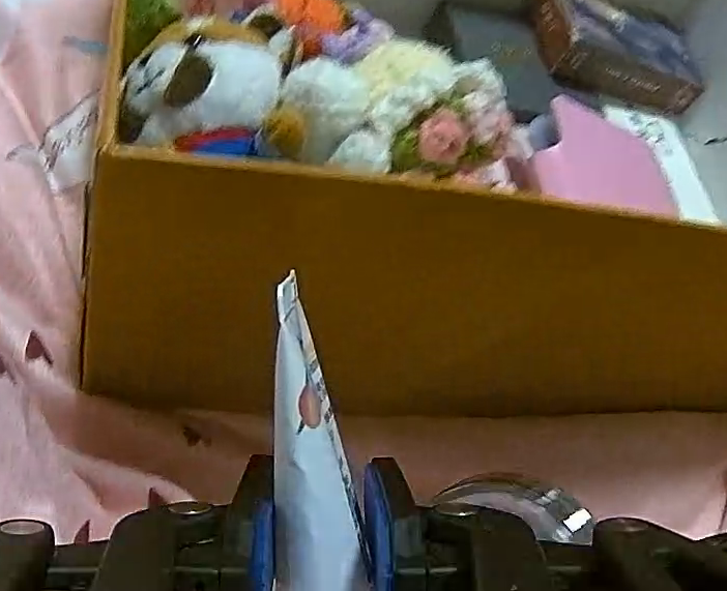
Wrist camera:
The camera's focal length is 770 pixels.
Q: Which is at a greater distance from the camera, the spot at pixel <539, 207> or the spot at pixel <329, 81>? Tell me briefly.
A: The spot at pixel <329, 81> lies farther out.
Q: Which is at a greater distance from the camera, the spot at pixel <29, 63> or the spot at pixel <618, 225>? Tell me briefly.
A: The spot at pixel <29, 63> lies farther out.
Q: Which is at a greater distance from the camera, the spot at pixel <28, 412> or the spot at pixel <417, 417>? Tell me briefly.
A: The spot at pixel <417, 417> lies farther out.
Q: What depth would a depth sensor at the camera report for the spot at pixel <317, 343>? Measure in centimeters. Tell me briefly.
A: Somewhere near 21.1 cm.
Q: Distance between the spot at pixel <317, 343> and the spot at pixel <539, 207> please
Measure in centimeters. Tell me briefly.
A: Just about 7.4 cm.
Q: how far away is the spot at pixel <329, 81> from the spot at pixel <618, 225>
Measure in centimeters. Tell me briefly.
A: About 10.6 cm apart.
